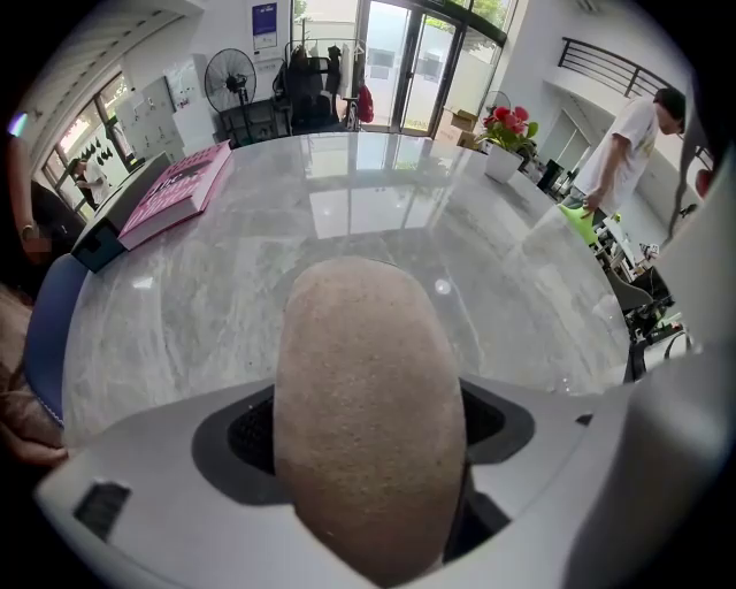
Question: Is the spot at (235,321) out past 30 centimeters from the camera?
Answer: no

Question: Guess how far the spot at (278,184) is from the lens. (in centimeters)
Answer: 21.2 centimeters

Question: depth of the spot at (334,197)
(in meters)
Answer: 0.202 meters

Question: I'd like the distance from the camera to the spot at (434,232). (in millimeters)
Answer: 185 millimeters

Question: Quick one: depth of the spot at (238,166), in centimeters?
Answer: 24.3 centimeters

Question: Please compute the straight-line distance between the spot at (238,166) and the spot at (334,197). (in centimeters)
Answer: 24.6 centimeters

